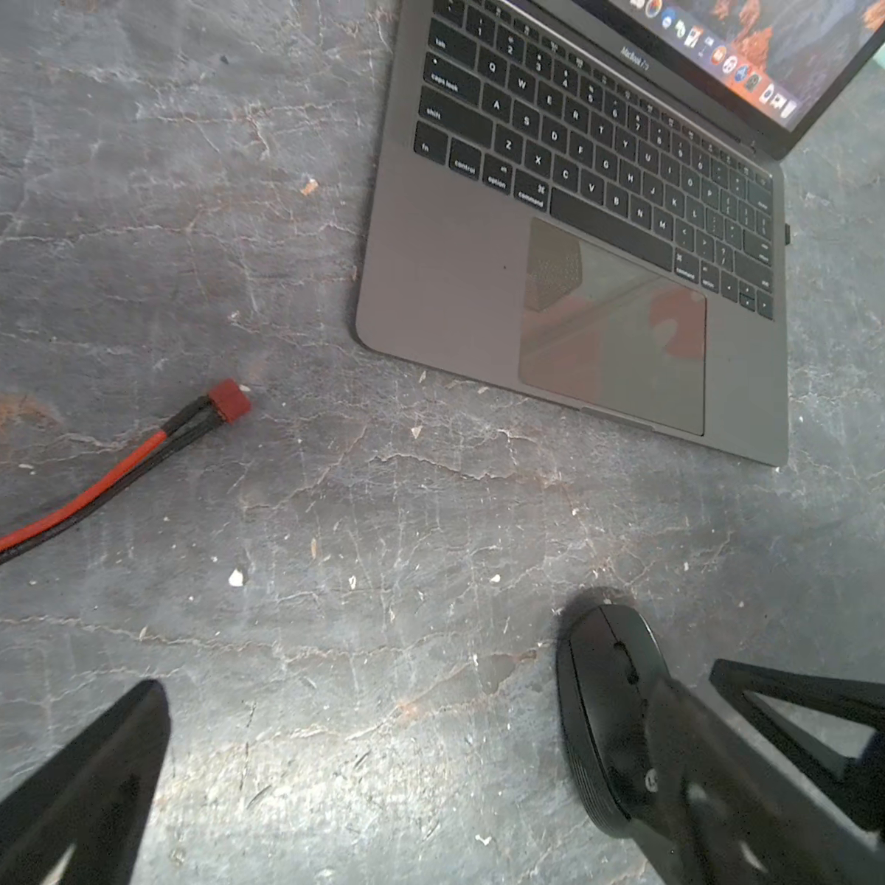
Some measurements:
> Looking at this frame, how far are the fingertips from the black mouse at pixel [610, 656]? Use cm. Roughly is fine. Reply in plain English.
The gap between the jaw tips and the black mouse at pixel [610, 656] is about 18 cm.
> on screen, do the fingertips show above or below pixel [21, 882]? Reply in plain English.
In the image, the fingertips are above pixel [21, 882].
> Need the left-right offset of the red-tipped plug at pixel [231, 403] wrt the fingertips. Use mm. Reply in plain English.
Relative to the jaws, the side-to-side position of the red-tipped plug at pixel [231, 403] is 64 mm to the left.
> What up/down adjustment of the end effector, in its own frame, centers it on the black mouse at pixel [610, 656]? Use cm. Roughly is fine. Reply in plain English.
The TCP, moving up or down in the gripper frame to center on the black mouse at pixel [610, 656], needs to go 11 cm down.
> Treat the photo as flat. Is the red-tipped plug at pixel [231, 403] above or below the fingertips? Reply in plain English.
The red-tipped plug at pixel [231, 403] appears above the fingertips in the photo.
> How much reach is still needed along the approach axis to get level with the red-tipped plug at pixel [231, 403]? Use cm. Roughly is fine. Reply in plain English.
Along the gripper's pointing direction, the red-tipped plug at pixel [231, 403] lies ahead of the fingertips by 11 cm.
